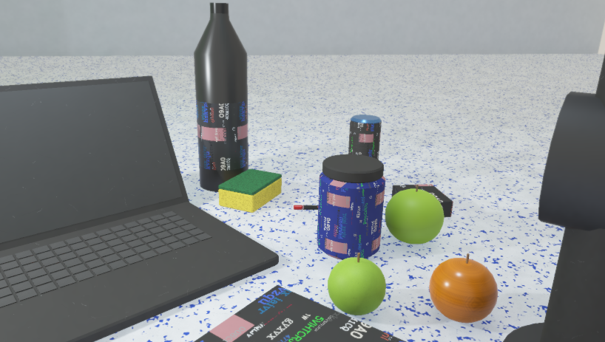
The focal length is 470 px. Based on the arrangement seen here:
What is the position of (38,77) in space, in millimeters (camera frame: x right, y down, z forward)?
(-1202, -428, 2120)

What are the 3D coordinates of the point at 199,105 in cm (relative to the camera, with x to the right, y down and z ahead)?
(-17.2, -10.9, 77.6)

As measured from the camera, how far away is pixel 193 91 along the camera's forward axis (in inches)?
72.77

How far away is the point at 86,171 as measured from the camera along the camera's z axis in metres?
0.65

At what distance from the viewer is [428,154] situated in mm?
1071

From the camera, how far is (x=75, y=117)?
0.66m

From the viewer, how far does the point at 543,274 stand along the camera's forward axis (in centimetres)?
57.2

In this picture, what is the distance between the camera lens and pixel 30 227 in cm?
59.4

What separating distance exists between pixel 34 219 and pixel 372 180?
0.43 metres

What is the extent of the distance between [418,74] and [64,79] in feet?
5.86

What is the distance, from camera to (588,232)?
31.6cm

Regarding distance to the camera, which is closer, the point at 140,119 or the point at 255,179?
the point at 140,119

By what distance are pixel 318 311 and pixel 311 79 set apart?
1.93 m

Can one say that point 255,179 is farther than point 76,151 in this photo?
Yes

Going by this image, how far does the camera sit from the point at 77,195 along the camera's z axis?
63.6 cm

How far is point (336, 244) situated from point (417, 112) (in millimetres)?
1055

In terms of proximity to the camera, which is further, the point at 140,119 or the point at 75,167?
the point at 140,119
